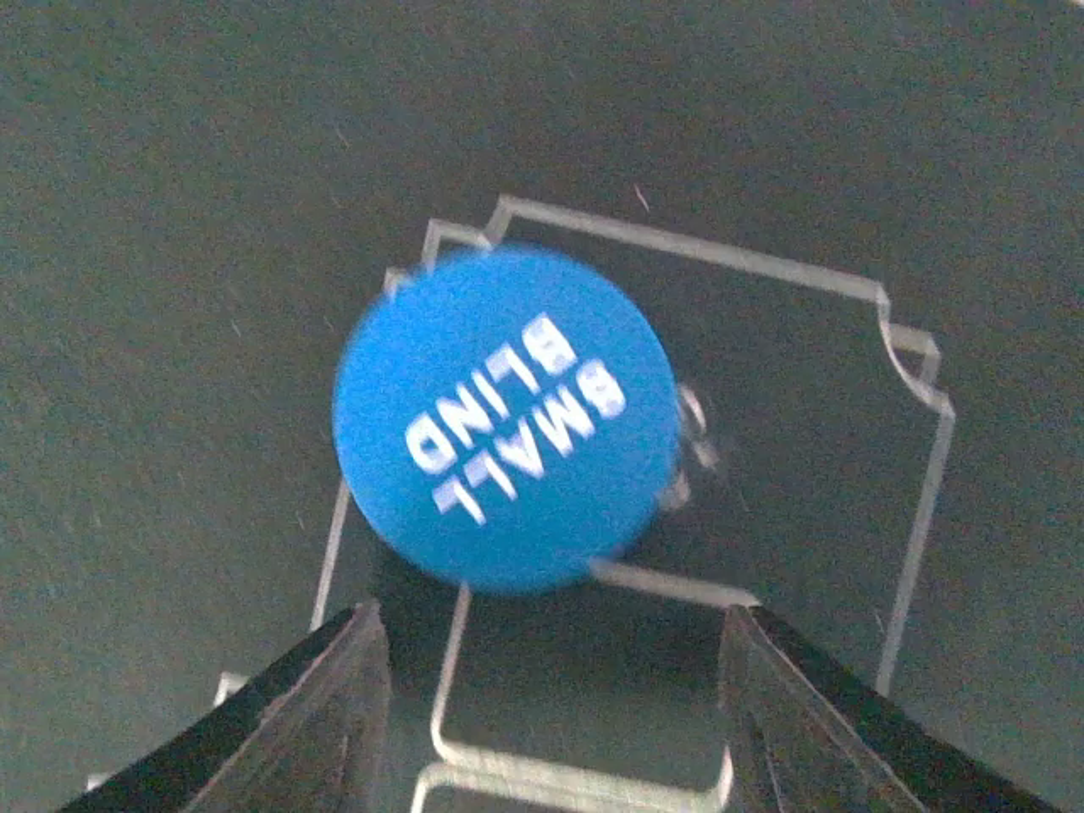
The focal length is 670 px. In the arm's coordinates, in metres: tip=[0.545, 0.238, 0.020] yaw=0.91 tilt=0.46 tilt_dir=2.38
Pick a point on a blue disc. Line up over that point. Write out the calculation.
Blue disc: pixel (505, 422)
Going straight down, the gripper lands at: (552, 629)
Gap right in the image ~ -0.008 m
Gap up in the image ~ 0.031 m
Image right, in the arm's axes = (cos(yaw), sin(yaw)) = (cos(0.91), sin(0.91)) = (0.614, 0.790)
Image up, in the arm's axes = (-sin(yaw), cos(yaw)) = (-0.790, 0.614)
Move = gap right * image right + gap up * image up = -0.008 * (0.614, 0.790) + 0.031 * (-0.790, 0.614) = (-0.029, 0.013) m
New position = tip + move = (0.545, 0.238) + (-0.029, 0.013) = (0.516, 0.251) m
Distance to move = sqrt((-0.029)**2 + 0.013**2) = 0.032 m
Already lined up (within 0.02 m)? 0.032 >= 0.02, so no
